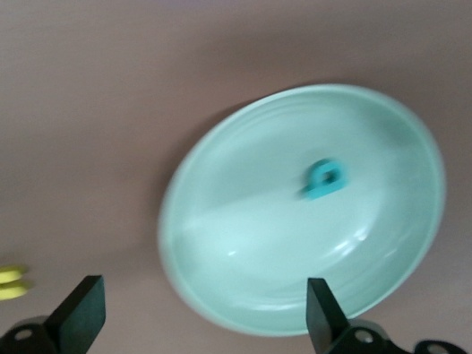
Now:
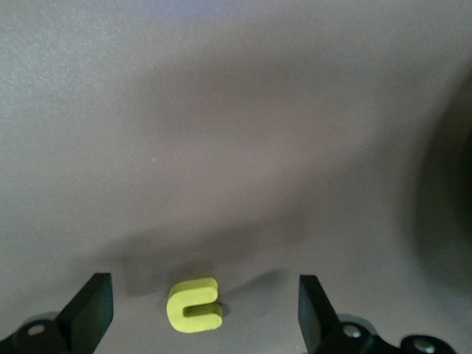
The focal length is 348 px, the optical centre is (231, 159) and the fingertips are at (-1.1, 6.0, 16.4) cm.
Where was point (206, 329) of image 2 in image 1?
[10, 297]
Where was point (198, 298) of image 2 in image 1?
[7, 278]
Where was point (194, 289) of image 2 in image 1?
[4, 272]
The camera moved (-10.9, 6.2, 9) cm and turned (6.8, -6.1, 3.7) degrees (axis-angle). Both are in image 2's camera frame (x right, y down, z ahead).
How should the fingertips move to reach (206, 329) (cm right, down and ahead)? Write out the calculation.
Match in image 1: (10, 297)
Lens distortion: small
With the camera's turn undone = (10, 297) rotated by (-6.8, 6.1, -3.7) degrees = (59, 350)
Parallax in x = 59 - 206 = -147 px
Pixels from centre = 59 - 231 = -172 px
Depth = (focal length * move right - pixels from centre * move ahead) / parallax = (348 * (-10.9) - (-172) * 9) / (-147) = (-3793.2 - (-1548)) / (-147) = -2245.2 / (-147) = 15.3 cm
Right of the camera = (x - centre x) * depth / focal length = (206 - 231) * 15.3 / 348 = -1.1 cm
Down from the camera = (y - centre y) * depth / focal length = (329 - 159) * 15.3 / 348 = 7.5 cm
From the fingertips = (right, down, depth) - fingertips = (-1.1, 7.5, 15.3) - (-1.1, 6.0, 16.4) = (0.0, 1.5, -1.1) cm
Between the fingers? maybe
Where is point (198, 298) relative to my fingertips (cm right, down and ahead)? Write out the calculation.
Match in image 1: (7, 278)
Lens distortion: small
With the camera's turn undone = (7, 278) rotated by (-6.8, 6.1, -3.7) degrees = (56, 331)
Parallax in x = 56 - 198 = -142 px
Pixels from centre = 56 - 231 = -175 px
Depth = (focal length * move right - pixels from centre * move ahead) / parallax = (348 * (-10.9) - (-175) * 9) / (-142) = (-3793.2 - (-1575)) / (-142) = -2218.2 / (-142) = 15.6 cm
Right of the camera = (x - centre x) * depth / focal length = (198 - 231) * 15.6 / 348 = -1.5 cm
Down from the camera = (y - centre y) * depth / focal length = (298 - 159) * 15.6 / 348 = 6.2 cm
From the fingertips = (right, down, depth) - fingertips = (-1.5, 6.2, 15.6) - (-1.1, 6.0, 16.4) = (-0.4, 0.2, -0.8) cm
Between the fingers? yes
